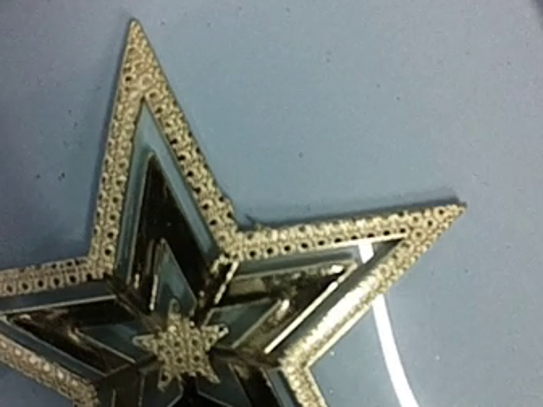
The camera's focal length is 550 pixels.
How far into the scene is the spot at pixel column 461, row 394, counting from the camera, in cm? Tell me briefly.
Answer: It's roughly 9.2 cm from the lens.
How much distance separates the camera from the spot at pixel column 112, row 191, in cm? Tell me briefly.
Answer: Roughly 8.0 cm.
Say whether the gold star @ column 183, row 349 is located less than 10 cm from the camera that shot this.
Answer: yes
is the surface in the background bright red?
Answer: No, the background surface is blue-grey.
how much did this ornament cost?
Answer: can't tell from the photo
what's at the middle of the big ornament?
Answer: A smaller glittery shape with several points sits at its center.
